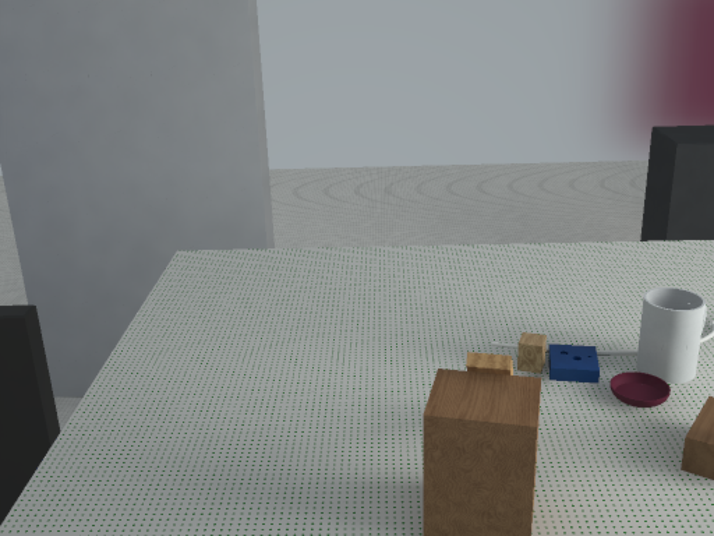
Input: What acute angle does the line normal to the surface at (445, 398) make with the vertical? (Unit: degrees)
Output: 0 degrees
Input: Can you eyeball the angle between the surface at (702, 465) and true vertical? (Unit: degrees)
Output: 0 degrees
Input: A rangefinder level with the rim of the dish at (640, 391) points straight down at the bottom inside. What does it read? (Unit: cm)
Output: 1.2 centimetres
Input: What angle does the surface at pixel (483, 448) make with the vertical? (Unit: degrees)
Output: 0 degrees
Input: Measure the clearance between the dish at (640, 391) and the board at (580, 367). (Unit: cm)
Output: 1.8 centimetres
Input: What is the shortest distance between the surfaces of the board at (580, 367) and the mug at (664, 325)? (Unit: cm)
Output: 5.3 centimetres
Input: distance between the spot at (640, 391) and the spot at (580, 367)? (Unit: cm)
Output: 7.9 centimetres
